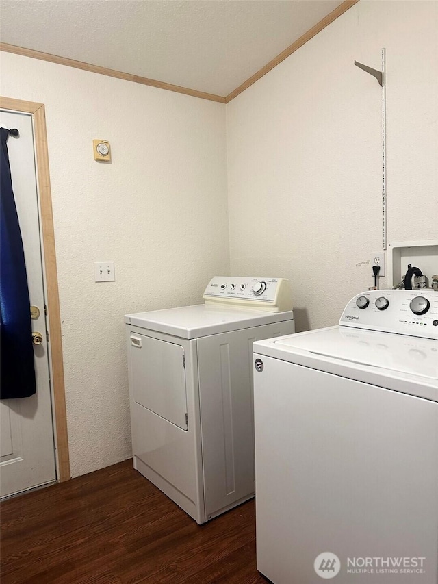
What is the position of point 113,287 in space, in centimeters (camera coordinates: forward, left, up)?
(227, 63, 2)

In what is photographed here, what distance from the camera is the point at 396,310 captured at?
4.60 ft

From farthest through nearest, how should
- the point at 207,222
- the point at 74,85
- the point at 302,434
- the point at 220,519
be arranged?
the point at 207,222, the point at 74,85, the point at 220,519, the point at 302,434

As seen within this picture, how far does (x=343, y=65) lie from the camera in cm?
182

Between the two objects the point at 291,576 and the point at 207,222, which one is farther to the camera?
the point at 207,222

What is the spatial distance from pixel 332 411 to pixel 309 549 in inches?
18.8

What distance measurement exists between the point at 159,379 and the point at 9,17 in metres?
1.80

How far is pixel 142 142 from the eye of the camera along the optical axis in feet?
7.69

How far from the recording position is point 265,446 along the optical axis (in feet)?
4.37

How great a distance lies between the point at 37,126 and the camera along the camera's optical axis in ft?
6.56

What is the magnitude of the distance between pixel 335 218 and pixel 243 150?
0.93 m

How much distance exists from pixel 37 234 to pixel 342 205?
62.9 inches

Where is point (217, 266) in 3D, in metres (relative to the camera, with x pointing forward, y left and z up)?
(2.69, 0.01, 0.18)

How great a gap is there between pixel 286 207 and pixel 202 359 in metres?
1.07

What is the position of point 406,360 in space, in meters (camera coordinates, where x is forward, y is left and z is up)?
(1.03, -0.51, -0.19)

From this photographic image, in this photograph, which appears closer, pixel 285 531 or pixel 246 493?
pixel 285 531

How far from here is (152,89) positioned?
2.37 metres

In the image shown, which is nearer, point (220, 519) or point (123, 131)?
point (220, 519)

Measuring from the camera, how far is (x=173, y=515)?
5.91 feet

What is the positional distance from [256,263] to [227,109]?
112 cm

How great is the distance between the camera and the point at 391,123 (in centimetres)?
164

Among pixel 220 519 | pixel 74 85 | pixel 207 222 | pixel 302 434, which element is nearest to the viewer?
pixel 302 434

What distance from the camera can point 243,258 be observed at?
8.57ft
